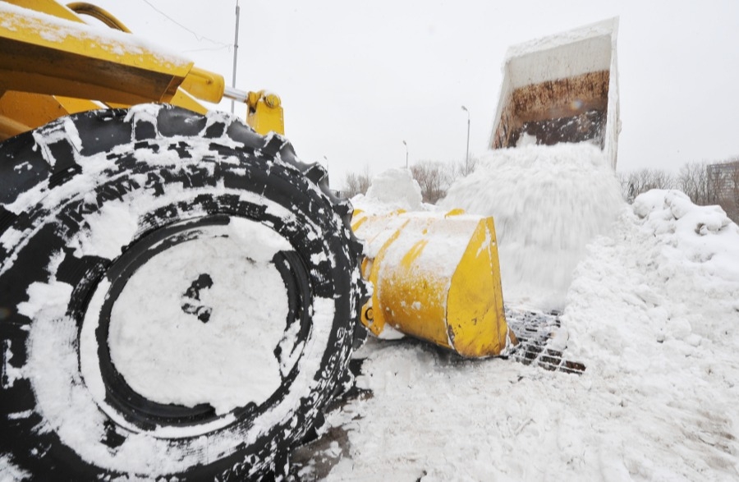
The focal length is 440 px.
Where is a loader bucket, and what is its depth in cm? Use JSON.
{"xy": [435, 279], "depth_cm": 357.6}
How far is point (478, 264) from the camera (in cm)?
367.4
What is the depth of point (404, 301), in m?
3.772
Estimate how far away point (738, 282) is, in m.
4.837
